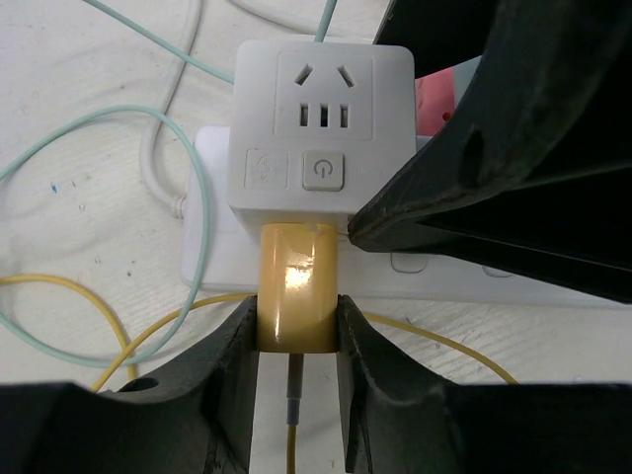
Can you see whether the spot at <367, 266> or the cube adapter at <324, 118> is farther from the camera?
spot at <367, 266>
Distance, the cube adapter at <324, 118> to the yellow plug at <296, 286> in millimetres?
55
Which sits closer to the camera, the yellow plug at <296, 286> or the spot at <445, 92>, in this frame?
yellow plug at <296, 286>
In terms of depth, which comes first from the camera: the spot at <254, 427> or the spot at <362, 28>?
spot at <254, 427>
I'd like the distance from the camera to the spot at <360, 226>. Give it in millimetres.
116
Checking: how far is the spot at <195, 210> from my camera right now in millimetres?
187
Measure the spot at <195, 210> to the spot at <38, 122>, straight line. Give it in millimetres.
111
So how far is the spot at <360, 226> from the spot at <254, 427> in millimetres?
127
